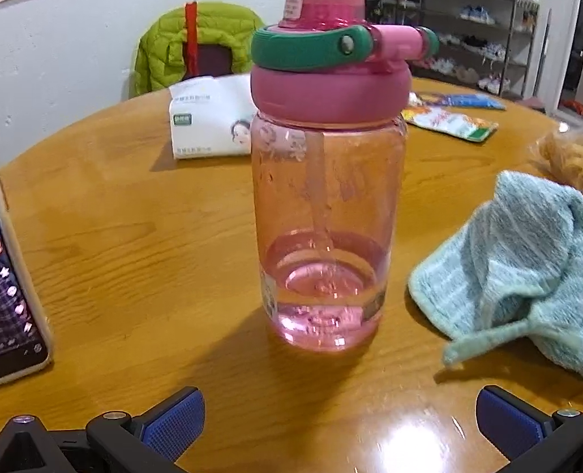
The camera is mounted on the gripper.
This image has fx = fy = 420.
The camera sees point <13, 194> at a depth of 47.0 centimeters.
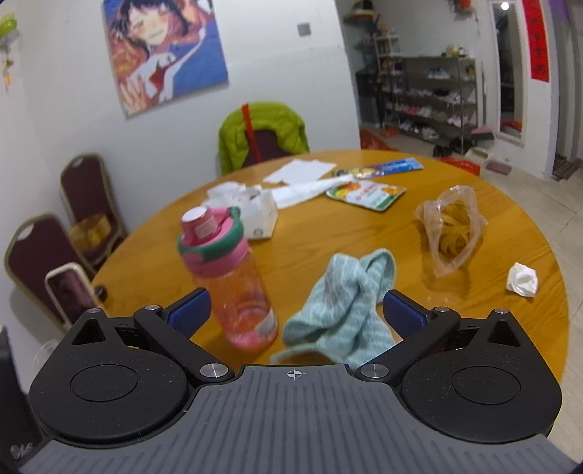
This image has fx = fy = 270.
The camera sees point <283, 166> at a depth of 96.6 centimeters.
